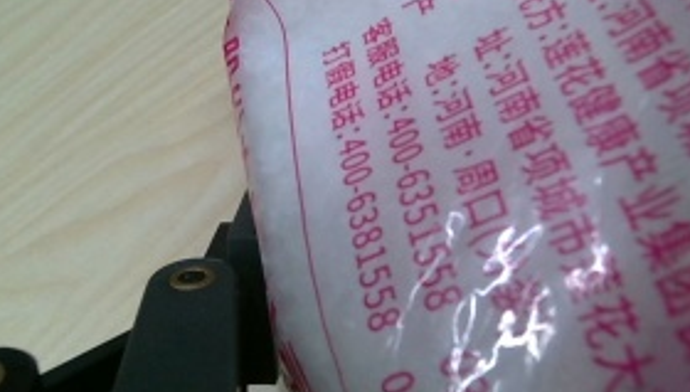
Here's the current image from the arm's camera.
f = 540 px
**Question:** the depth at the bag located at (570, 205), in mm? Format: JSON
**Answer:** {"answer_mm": 56}

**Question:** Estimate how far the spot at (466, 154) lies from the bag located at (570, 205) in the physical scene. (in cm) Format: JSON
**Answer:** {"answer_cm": 1.4}

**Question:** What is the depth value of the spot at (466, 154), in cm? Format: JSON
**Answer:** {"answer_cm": 6.4}

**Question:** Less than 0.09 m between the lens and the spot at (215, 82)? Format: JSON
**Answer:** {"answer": false}

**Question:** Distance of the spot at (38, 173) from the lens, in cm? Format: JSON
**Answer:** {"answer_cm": 18.8}

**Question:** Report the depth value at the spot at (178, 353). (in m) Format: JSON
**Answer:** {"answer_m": 0.061}

